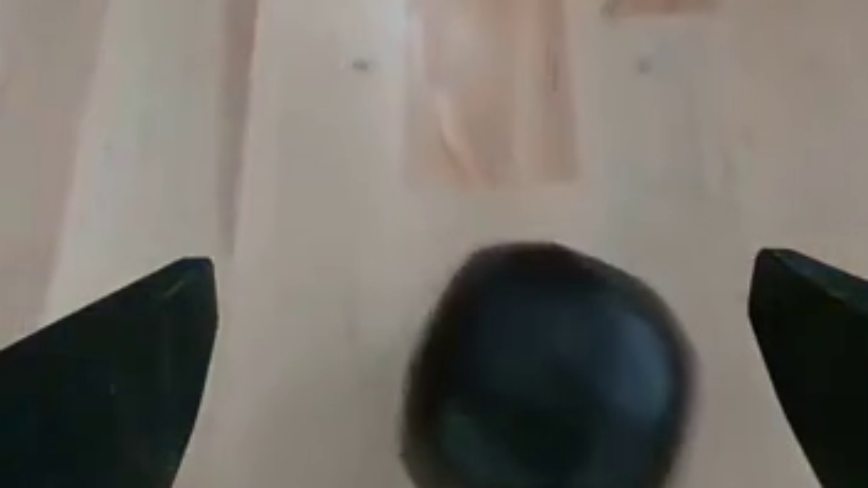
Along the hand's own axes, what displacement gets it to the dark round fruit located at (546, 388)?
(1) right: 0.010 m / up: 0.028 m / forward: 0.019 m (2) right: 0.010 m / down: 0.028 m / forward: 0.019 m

2

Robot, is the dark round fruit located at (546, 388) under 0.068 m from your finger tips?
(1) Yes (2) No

1

